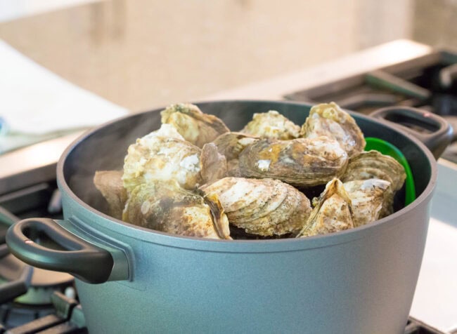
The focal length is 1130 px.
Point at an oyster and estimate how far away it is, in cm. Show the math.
Location: (294, 161)
Edge pixels: (240, 161), (346, 161)
Apparent size = 346 - 240 = 106 px
Real size ≈ 7.2 cm
Depth = focal length · real size / apparent size = 1130 · 7.2 / 106 = 76.8 cm
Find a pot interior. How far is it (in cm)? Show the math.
Location: (236, 118)
Edge pixels: (67, 151), (413, 140)
Apparent size = √((413 - 67)² + (151 - 140)²) = 346 px
Real size ≈ 25.7 cm
Depth = focal length · real size / apparent size = 1130 · 25.7 / 346 = 83.9 cm
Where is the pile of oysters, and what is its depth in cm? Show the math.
Location: (252, 176)
Edge pixels: (93, 178), (403, 174)
Apparent size = √((403 - 93)² + (178 - 174)²) = 310 px
Real size ≈ 20.9 cm
Depth = focal length · real size / apparent size = 1130 · 20.9 / 310 = 76.2 cm
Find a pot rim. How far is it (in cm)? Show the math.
Location: (245, 243)
Edge pixels: (76, 203), (431, 195)
Apparent size = √((431 - 76)² + (203 - 195)²) = 355 px
Real size ≈ 20.9 cm
Depth = focal length · real size / apparent size = 1130 · 20.9 / 355 = 66.5 cm
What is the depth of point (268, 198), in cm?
73.2
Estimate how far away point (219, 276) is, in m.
0.672
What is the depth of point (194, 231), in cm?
71.0
